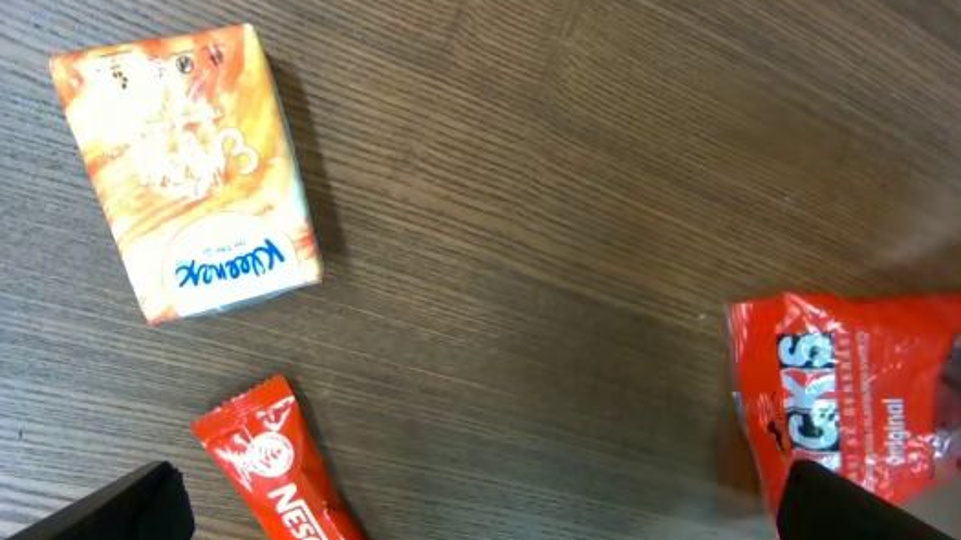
Centering the claw on the orange Kleenex pack means moving it 8.1 cm left and 3.0 cm up.
Right now, the bag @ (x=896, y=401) is 20.2 cm from the gripper tips.
The along-axis distance from the fingertips to the orange Kleenex pack works out to 8.6 cm.
